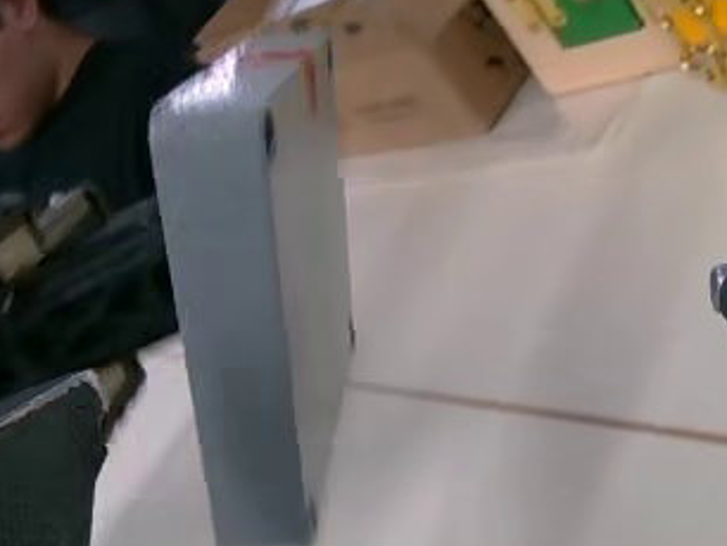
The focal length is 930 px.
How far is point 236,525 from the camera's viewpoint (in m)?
0.134

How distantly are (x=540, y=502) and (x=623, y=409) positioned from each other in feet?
0.134

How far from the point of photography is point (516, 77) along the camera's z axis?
0.526 m

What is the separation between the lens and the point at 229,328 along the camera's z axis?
0.126m

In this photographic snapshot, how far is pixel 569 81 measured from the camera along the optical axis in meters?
0.473

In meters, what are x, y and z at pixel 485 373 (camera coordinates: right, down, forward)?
(0.046, 0.038, 0.349)

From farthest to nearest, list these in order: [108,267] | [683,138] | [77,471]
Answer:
1. [683,138]
2. [108,267]
3. [77,471]

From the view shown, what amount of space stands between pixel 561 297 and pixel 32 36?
69.1cm

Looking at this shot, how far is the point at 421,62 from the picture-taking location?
493 millimetres

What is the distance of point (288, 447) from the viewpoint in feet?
0.426

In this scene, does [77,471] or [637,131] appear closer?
[77,471]

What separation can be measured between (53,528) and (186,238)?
4.7cm

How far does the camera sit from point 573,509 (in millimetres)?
281

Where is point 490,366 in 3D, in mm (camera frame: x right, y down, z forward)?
(48, 36, 351)

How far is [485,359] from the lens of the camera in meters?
0.356

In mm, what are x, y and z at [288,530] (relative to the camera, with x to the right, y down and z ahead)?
(-11, 37, 134)

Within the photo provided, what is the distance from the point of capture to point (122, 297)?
8.35 inches

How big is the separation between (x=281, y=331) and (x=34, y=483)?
0.156 ft

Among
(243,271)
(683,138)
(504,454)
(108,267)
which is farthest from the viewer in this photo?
(683,138)

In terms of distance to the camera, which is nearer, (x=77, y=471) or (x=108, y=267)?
(x=77, y=471)

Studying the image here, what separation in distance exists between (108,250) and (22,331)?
0.089ft

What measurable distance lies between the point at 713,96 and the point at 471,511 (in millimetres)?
225

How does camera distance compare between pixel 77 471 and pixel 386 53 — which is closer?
pixel 77 471
